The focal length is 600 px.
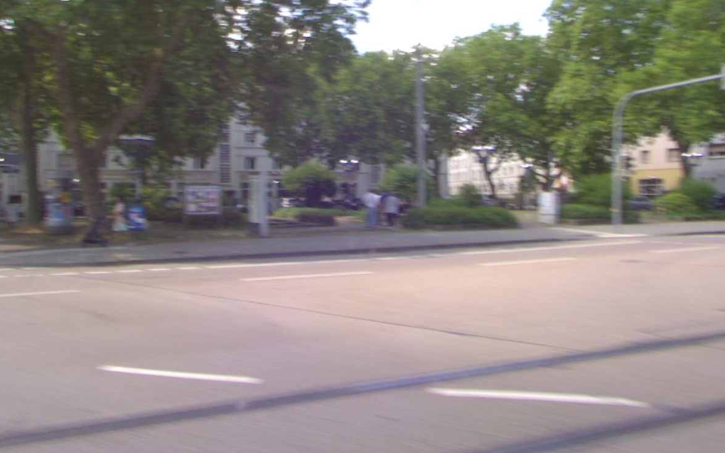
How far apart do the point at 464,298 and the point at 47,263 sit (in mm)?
11398

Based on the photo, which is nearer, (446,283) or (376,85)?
(446,283)

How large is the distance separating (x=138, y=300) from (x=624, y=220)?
1113 inches

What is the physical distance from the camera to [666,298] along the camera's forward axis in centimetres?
903

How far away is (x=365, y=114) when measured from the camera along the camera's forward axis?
56671 mm

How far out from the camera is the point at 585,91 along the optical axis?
167 feet

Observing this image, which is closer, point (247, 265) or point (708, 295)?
point (708, 295)

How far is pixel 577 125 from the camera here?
189 ft

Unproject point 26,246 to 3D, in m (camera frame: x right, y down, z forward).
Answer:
(-10.95, 0.65, 19.16)

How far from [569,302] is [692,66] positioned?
122 ft

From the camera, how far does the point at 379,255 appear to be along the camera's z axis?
57.9 ft

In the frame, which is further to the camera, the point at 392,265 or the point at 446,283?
the point at 392,265

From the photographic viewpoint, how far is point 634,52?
49.9 m

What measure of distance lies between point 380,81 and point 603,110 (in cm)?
2057

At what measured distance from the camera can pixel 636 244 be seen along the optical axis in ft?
67.8

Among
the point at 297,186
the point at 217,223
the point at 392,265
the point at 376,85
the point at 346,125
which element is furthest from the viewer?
the point at 376,85

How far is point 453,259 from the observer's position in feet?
52.5

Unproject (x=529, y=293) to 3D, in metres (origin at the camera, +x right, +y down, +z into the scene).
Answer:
(2.61, 1.00, 9.71)

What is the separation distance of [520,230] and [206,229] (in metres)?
13.4

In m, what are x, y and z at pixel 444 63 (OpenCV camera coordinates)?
(7.97, -15.41, 58.72)

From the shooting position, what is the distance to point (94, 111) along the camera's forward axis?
33.3m

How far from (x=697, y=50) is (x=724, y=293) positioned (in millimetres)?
38572

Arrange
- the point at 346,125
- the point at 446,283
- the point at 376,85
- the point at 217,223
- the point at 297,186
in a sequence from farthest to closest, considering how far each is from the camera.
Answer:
1. the point at 376,85
2. the point at 346,125
3. the point at 297,186
4. the point at 217,223
5. the point at 446,283
